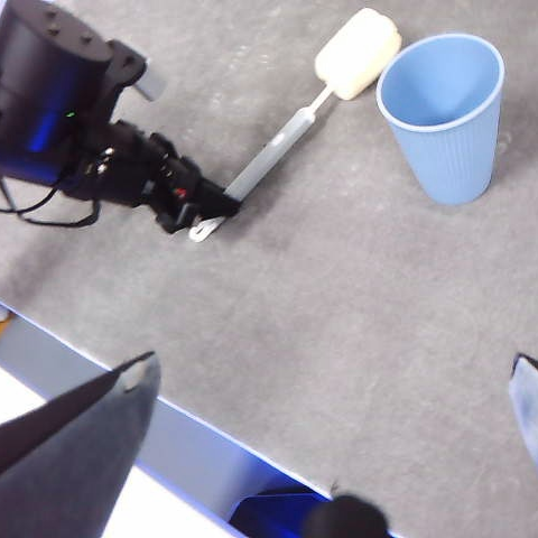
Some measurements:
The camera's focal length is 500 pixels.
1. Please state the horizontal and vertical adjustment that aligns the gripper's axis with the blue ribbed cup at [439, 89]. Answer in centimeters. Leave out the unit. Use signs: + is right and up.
7.6, 6.0
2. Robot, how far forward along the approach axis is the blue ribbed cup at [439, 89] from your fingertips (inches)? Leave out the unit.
11.1
